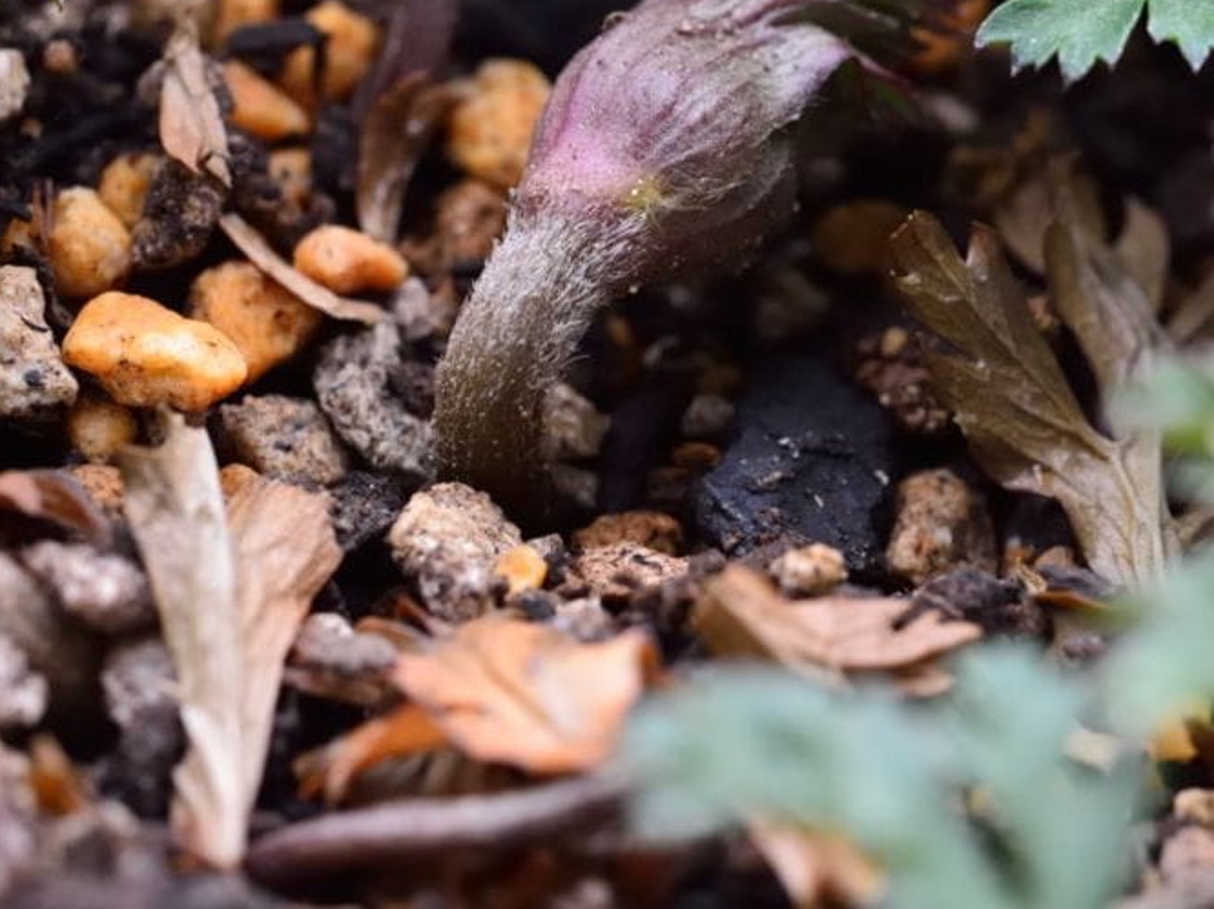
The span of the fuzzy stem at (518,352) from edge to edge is 4 mm.
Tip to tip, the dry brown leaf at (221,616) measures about 14 mm.
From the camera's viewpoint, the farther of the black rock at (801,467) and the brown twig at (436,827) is the black rock.
